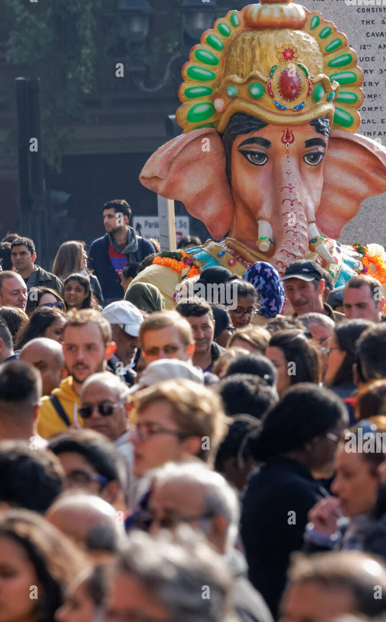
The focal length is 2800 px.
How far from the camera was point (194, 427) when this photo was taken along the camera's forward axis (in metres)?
8.19

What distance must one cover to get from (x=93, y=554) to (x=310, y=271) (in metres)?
8.27

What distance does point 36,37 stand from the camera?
1726 inches

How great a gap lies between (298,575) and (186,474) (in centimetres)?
122

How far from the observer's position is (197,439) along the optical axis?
820 centimetres

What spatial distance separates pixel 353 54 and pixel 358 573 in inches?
539

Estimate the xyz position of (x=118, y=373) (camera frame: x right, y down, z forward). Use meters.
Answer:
(-0.34, 0.28, 12.66)

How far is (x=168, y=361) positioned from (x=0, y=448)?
2903 mm

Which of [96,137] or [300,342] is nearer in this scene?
[300,342]

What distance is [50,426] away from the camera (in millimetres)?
10657

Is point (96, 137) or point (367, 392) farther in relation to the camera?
point (96, 137)

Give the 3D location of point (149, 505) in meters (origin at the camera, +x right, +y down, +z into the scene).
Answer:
(-0.11, 0.51, 7.31)

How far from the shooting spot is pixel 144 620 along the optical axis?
4.76 meters

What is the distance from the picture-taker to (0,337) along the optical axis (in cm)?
1286

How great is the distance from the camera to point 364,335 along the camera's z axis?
1010 cm

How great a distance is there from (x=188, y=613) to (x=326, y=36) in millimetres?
14253

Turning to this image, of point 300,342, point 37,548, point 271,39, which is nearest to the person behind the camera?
point 37,548

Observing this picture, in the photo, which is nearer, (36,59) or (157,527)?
(157,527)

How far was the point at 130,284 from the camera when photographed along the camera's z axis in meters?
17.1

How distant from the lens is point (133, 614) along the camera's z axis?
4.78 meters

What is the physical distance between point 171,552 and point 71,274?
12.2 metres

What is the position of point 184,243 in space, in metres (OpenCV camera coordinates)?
(-0.06, -0.55, 22.53)

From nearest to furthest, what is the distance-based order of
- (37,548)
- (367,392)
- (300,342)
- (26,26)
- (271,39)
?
(37,548)
(367,392)
(300,342)
(271,39)
(26,26)
